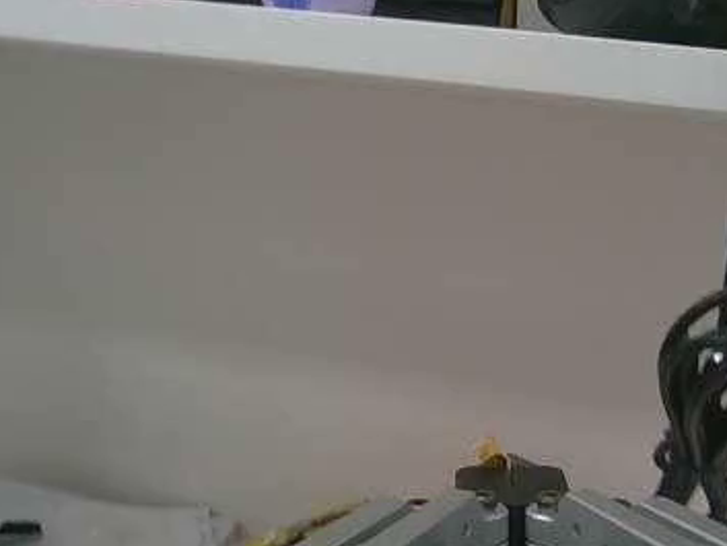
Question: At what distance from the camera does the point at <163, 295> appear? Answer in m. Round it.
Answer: 0.57

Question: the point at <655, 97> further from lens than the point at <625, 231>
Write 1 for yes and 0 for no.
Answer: 0

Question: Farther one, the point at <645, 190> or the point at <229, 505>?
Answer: point at <229, 505>

